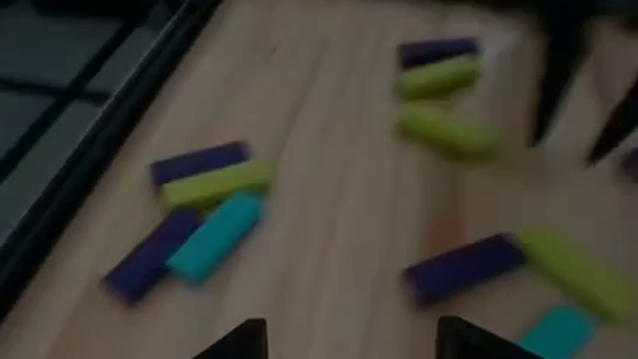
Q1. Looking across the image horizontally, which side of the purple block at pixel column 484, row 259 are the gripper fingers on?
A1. Left.

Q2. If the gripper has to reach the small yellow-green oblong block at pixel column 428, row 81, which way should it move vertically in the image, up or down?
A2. Up.

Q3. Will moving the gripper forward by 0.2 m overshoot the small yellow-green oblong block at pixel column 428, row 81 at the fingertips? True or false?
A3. False.

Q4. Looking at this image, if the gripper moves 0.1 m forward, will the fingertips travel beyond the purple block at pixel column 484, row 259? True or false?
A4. False.

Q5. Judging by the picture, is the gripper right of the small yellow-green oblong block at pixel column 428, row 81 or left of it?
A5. Left.

